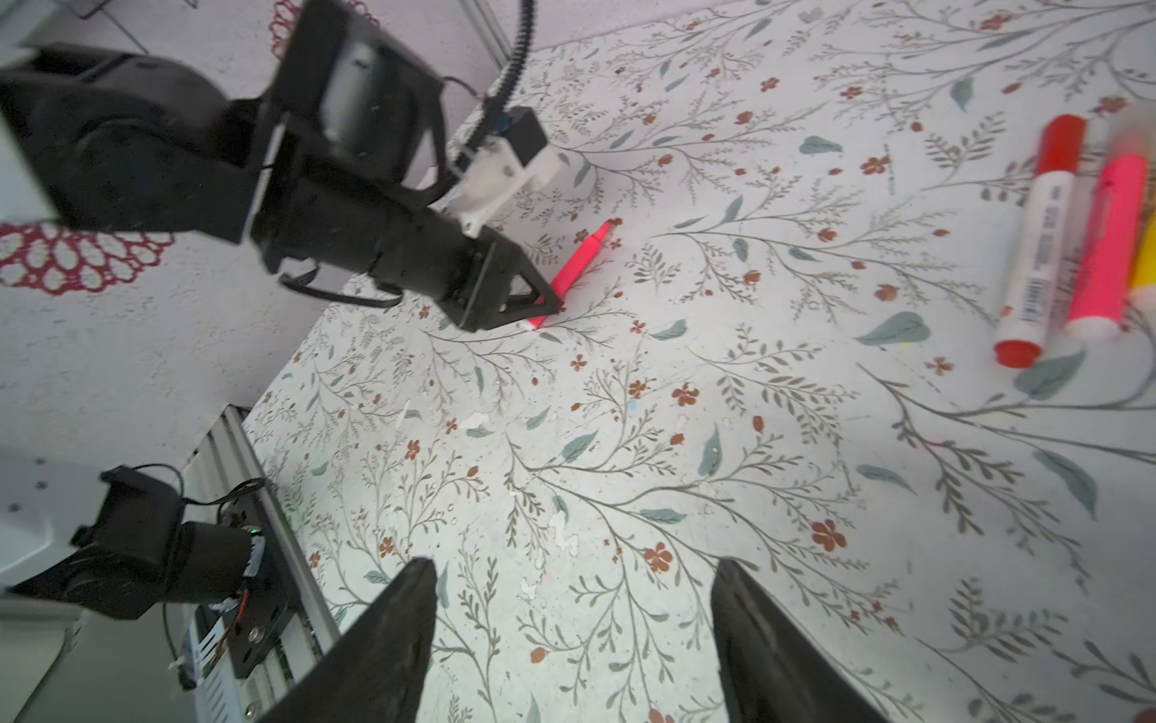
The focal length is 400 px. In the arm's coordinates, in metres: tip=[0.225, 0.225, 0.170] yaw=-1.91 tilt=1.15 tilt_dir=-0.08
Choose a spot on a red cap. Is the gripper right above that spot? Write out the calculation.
Red cap: at (1017, 355)
Where the gripper would land: (720, 621)
Offset right in the picture ≈ 0.162 m
Offset up in the picture ≈ 0.094 m
Picture right, in the arm's axes = (cos(yaw), sin(yaw)) = (cos(-1.91), sin(-1.91)) = (-0.333, -0.943)
Picture up, in the arm's axes = (-sin(yaw), cos(yaw)) = (0.943, -0.333)
Move = offset right × picture right + offset up × picture up = 0.162 × (-0.333, -0.943) + 0.094 × (0.943, -0.333) = (0.035, -0.184) m
Target = tip + move = (0.225, 0.225) + (0.035, -0.184) = (0.260, 0.041) m
Length of the move = √(0.035² + (-0.184)²) = 0.187 m
Lined up (within 0.02 m)? 0.187 ≥ 0.02, so no
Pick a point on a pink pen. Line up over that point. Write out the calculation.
Pink pen: at (592, 244)
Where the gripper would land: (720, 621)
Offset right in the picture ≈ -0.050 m
Offset up in the picture ≈ 0.267 m
Picture right, in the arm's axes = (cos(yaw), sin(yaw)) = (cos(-1.91), sin(-1.91)) = (-0.333, -0.943)
Picture up, in the arm's axes = (-sin(yaw), cos(yaw)) = (0.943, -0.333)
Move = offset right × picture right + offset up × picture up = -0.050 × (-0.333, -0.943) + 0.267 × (0.943, -0.333) = (0.268, -0.042) m
Target = tip + move = (0.225, 0.225) + (0.268, -0.042) = (0.493, 0.183) m
Length of the move = √(0.268² + (-0.042)²) = 0.271 m
Lined up already (within 0.02 m)? 0.271 ≥ 0.02, so no
